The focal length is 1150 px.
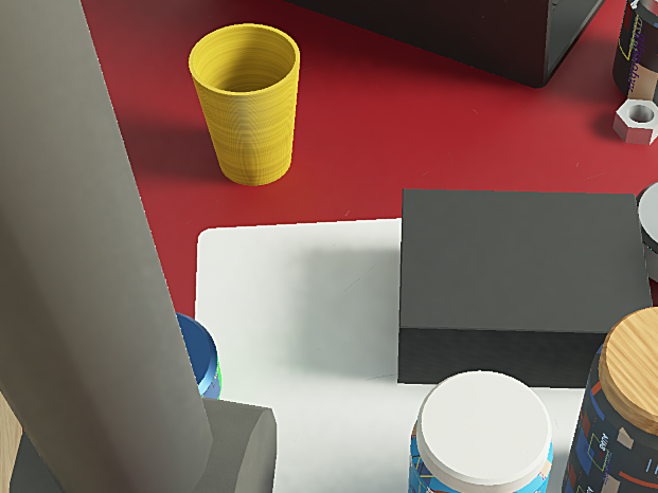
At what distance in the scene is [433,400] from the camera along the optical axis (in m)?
0.55

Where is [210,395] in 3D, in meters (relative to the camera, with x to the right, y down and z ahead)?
(-0.074, 0.092, 0.714)

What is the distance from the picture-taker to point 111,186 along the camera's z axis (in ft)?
1.16

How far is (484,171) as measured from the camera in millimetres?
867

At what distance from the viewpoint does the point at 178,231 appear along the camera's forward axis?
0.84 m

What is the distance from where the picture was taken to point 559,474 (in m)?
0.69

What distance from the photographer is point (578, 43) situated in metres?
0.96

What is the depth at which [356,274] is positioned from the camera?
80.3 centimetres

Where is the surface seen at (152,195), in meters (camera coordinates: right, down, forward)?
(-0.132, -0.038, 0.860)

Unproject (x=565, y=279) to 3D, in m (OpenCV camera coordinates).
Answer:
(0.148, 0.021, 0.716)

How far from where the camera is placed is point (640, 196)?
2.623ft

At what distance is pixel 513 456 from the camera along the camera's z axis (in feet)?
1.73
